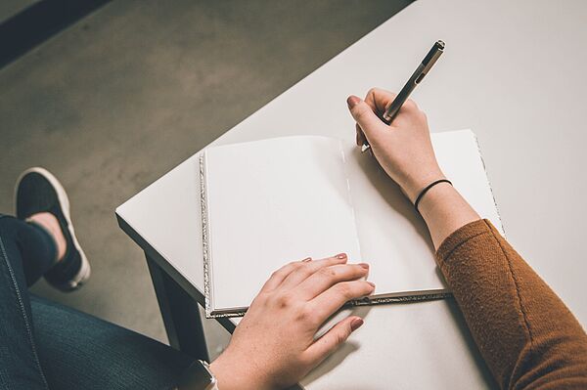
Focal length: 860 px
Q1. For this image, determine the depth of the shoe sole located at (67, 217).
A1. ~148.9 cm.

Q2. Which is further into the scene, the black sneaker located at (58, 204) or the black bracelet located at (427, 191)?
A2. The black sneaker.

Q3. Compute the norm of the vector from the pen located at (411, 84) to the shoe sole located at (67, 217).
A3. ~81.9 cm.

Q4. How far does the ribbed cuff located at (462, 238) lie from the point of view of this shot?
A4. ~82.5 cm.

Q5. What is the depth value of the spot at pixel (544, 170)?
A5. ~91.6 cm.

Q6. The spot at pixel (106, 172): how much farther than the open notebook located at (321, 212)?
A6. ~79.6 cm.

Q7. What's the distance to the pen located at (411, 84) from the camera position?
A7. ~86.8 cm.

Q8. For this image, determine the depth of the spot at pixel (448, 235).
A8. ~83.4 cm.

